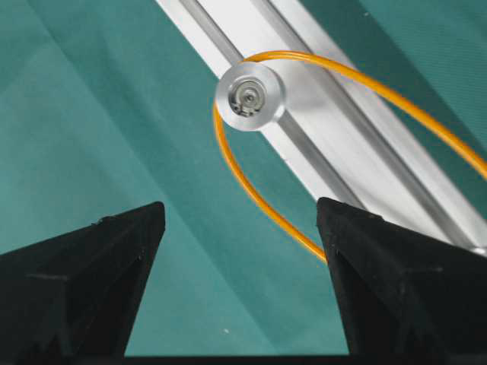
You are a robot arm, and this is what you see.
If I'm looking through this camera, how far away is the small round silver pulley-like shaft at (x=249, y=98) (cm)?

23.6 cm.

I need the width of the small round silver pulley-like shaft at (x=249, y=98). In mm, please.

32 mm.

